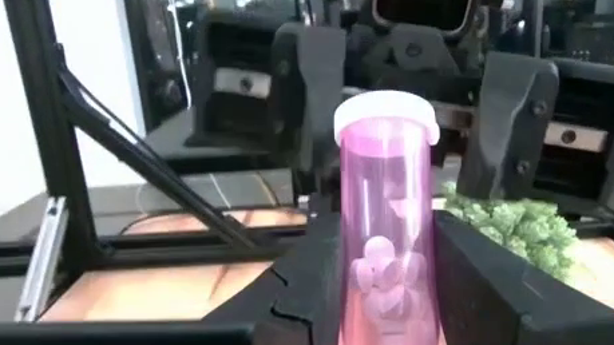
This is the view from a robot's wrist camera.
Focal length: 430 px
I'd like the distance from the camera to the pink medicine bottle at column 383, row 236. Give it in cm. 9.3
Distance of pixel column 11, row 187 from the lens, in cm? 272.9
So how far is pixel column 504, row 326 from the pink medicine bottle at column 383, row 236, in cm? 3.5
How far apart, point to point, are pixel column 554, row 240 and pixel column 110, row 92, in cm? 330.8
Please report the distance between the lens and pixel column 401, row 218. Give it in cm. 9.4
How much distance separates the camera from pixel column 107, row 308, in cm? 52.2
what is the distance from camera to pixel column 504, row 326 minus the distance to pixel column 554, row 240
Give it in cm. -30.8
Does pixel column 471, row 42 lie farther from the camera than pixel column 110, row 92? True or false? False.
